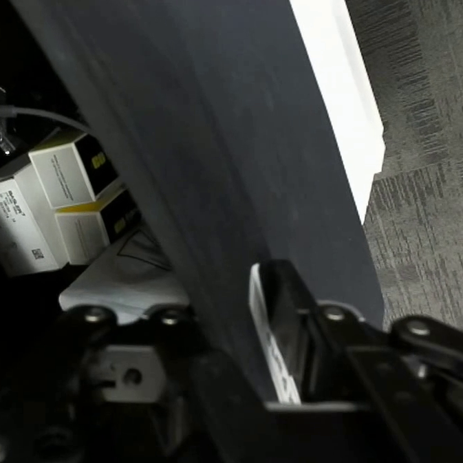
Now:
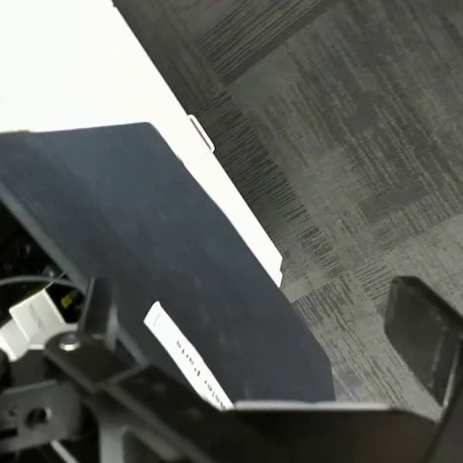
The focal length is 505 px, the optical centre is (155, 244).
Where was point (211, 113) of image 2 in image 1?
out of view
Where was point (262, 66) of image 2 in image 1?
out of view
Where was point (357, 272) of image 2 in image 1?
[461, 163]
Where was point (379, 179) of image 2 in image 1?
out of view
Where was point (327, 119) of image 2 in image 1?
out of view
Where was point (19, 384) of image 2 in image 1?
on the gripper
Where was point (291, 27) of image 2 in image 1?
out of view
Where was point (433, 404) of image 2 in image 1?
out of view
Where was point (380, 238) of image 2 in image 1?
out of view
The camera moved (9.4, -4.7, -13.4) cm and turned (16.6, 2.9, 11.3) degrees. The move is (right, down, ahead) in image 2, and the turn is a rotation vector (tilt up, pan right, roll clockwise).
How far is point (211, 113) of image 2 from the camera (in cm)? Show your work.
In image 1: out of view, so can't triangulate
Estimated depth: about 141.9 cm
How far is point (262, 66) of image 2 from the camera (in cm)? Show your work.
In image 1: out of view, so can't triangulate
Estimated depth: about 134.5 cm
